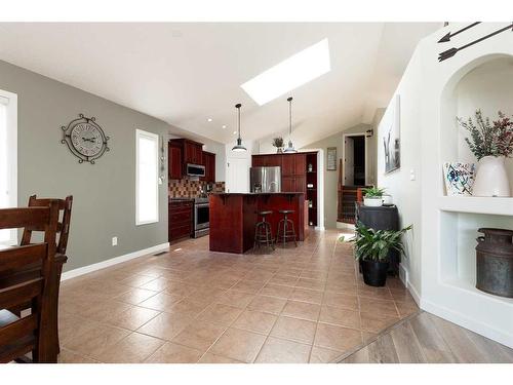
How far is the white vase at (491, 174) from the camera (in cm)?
185.9
